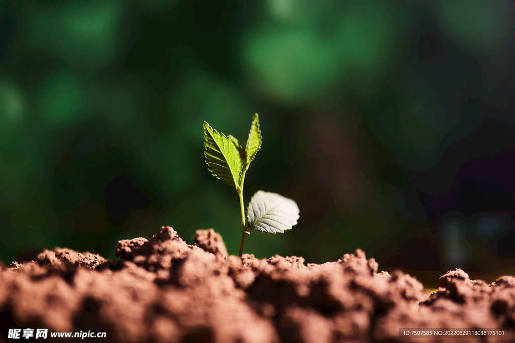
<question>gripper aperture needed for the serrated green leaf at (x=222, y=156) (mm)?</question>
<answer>Close to 15 mm.</answer>
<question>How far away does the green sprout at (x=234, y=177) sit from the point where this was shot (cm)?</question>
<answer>Its depth is about 15.8 cm.</answer>
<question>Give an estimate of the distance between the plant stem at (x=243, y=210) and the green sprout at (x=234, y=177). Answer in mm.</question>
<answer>Just about 16 mm.</answer>
